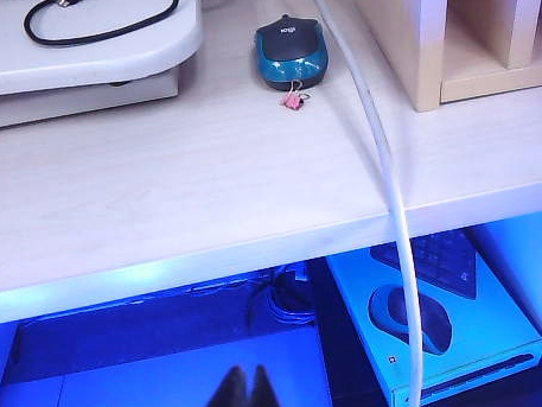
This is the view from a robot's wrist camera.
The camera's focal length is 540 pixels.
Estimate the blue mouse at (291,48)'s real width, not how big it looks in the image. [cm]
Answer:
5.3
